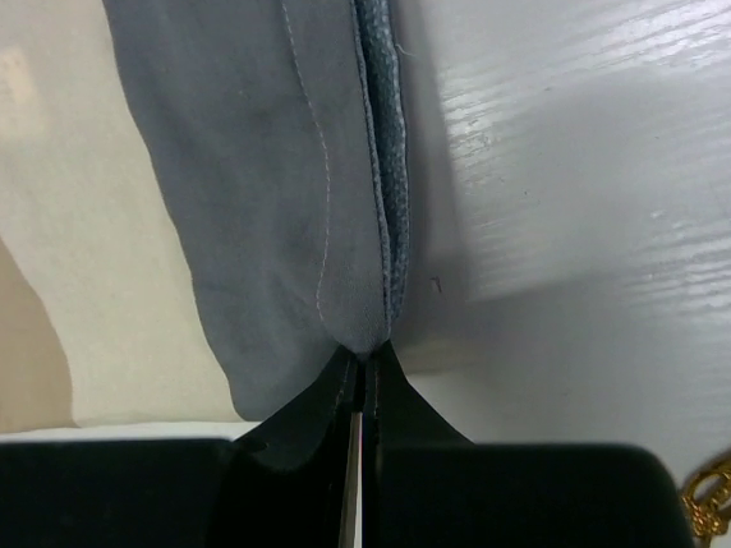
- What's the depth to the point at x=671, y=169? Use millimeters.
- Roughly 115 millimeters.
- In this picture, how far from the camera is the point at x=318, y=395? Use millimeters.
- Roughly 99 millimeters from the viewpoint.
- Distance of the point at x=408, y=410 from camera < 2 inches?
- no
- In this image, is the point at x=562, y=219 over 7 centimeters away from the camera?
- yes
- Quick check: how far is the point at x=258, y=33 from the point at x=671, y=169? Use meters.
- The distance is about 0.113 meters.
